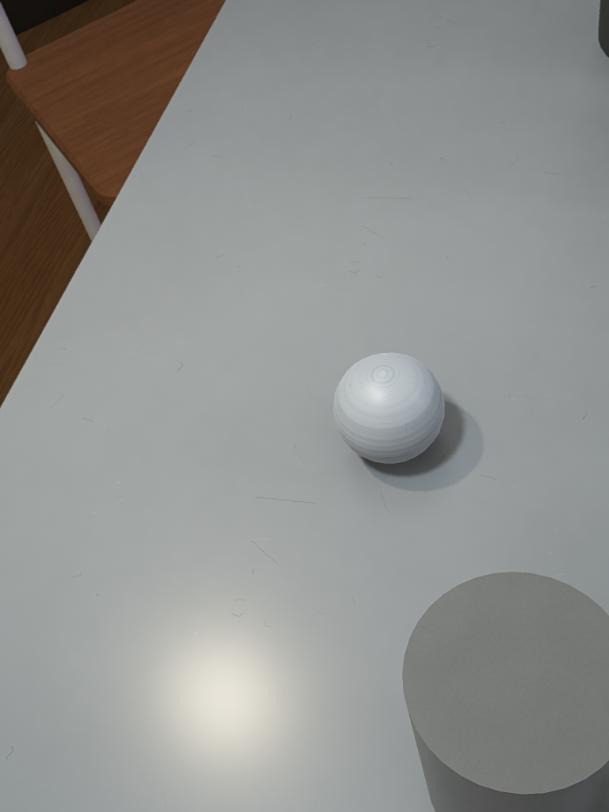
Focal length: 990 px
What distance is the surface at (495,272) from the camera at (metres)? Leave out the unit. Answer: 0.443
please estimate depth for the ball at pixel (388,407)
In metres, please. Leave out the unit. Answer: 0.360
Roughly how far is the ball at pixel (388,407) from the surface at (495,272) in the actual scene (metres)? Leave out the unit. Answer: 0.116
